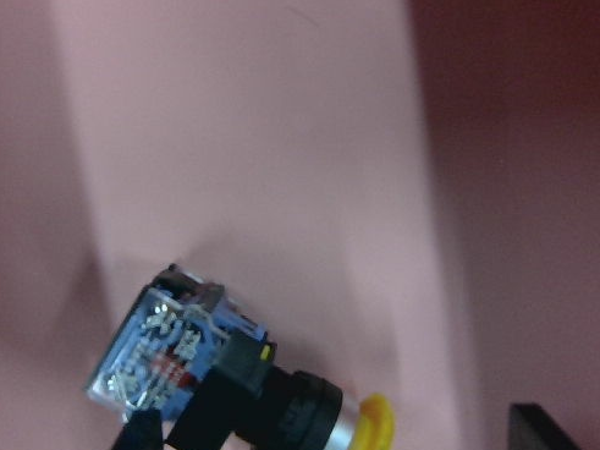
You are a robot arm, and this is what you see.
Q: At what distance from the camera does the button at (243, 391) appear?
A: 144mm
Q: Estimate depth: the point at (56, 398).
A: 173mm
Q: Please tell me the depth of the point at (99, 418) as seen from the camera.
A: 174mm
